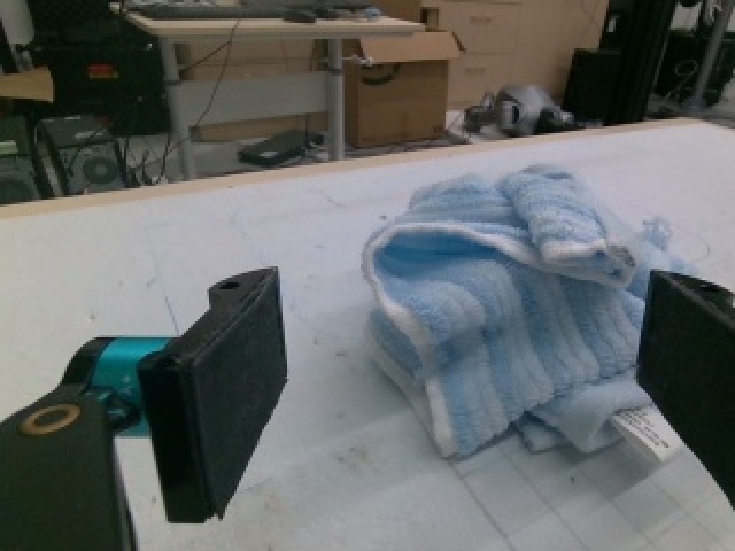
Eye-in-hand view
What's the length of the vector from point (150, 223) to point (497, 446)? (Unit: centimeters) Roughly 25.8 cm.
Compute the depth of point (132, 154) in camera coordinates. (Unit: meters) Roughly 2.119 m.
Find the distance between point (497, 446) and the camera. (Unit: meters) Roughly 0.181 m.
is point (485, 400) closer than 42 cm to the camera Yep.
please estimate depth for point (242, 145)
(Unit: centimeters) Roughly 233.1 cm.
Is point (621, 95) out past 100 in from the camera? Nope.
